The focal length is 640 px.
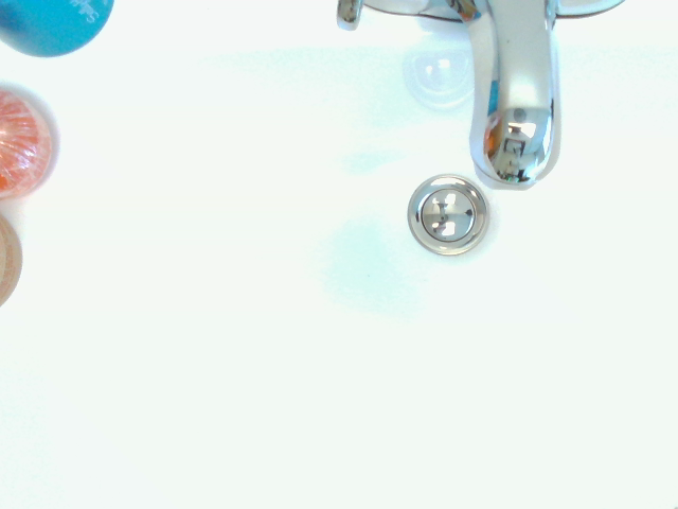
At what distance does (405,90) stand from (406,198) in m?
0.085

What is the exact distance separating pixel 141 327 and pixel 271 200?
0.464ft

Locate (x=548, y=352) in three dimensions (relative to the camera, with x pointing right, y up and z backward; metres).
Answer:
(0.155, -0.078, -0.482)

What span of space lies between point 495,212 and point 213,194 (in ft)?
0.714

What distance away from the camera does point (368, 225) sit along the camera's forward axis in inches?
19.54

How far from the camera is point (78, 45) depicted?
51.1 cm

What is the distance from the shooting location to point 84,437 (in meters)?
0.502

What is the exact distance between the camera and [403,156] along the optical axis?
49.8cm

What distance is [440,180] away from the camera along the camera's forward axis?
0.490 m

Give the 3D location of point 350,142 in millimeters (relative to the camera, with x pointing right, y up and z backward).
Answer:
(8, 83, -501)

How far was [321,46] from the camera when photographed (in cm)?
50.5

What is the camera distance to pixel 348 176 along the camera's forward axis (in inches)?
19.67

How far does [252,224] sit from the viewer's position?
50.1cm

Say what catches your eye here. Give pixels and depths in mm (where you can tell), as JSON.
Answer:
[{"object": "drain", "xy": [447, 215], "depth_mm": 483}, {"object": "central spout", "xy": [516, 118]}]

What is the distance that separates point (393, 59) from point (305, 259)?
0.170 m
